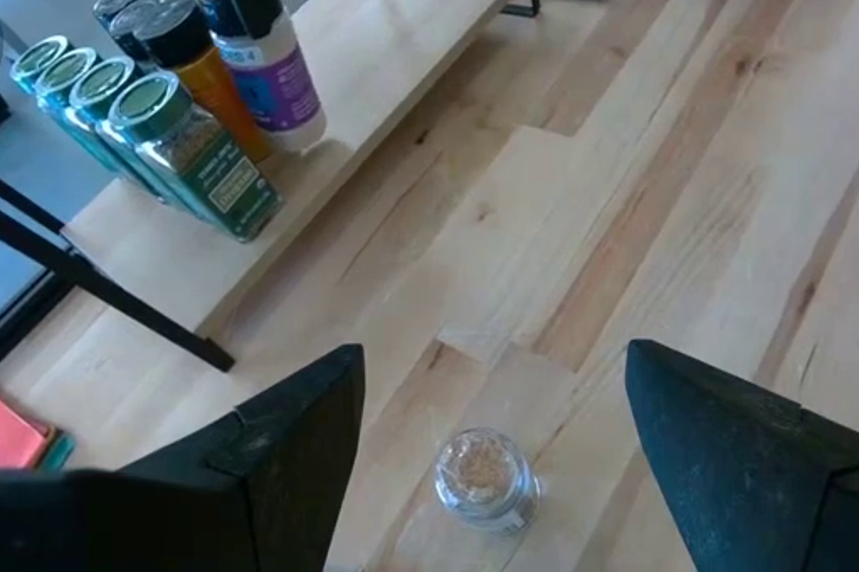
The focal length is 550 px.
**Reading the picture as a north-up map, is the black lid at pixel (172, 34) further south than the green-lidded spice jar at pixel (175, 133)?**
No

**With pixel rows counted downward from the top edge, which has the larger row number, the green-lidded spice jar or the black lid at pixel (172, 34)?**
The green-lidded spice jar

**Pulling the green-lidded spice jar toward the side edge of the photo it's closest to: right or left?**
Left

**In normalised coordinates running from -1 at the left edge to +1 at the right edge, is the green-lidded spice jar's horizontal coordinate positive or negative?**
Negative

